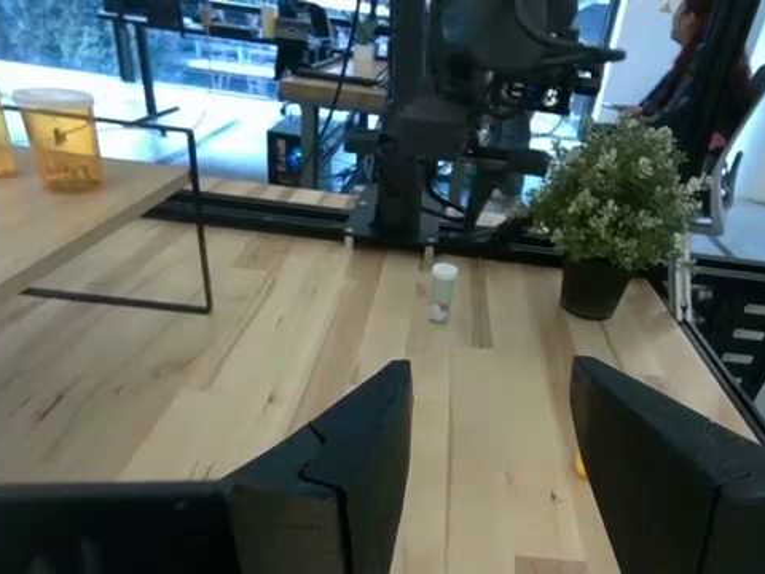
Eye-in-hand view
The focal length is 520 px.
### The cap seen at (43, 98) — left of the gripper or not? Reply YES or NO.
YES

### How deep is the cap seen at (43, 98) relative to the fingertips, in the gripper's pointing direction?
26.6 centimetres

